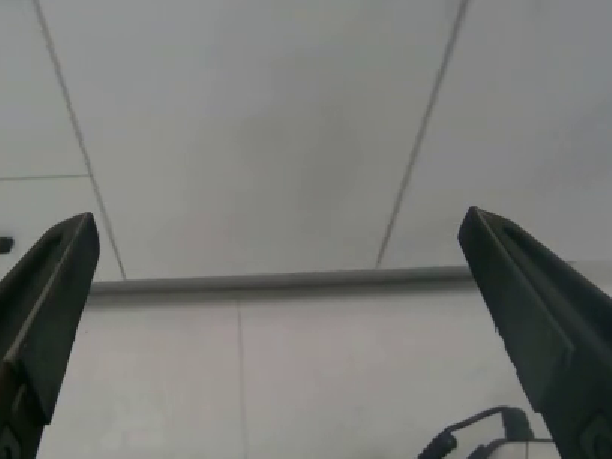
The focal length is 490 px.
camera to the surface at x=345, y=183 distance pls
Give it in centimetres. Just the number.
59.3
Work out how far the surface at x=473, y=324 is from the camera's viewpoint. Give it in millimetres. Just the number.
820
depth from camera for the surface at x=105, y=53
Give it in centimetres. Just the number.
42.3
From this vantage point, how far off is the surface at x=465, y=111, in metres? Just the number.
0.545
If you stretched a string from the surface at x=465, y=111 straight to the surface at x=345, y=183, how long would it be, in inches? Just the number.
5.9
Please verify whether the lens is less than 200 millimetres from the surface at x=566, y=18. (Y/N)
N
